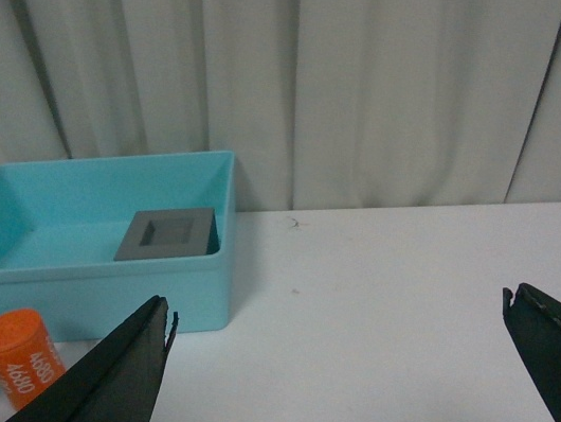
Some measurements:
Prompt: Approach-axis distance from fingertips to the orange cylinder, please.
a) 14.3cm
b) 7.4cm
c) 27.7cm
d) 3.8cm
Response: a

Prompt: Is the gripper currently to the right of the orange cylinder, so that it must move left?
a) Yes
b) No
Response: a

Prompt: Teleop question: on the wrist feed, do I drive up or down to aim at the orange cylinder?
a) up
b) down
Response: b

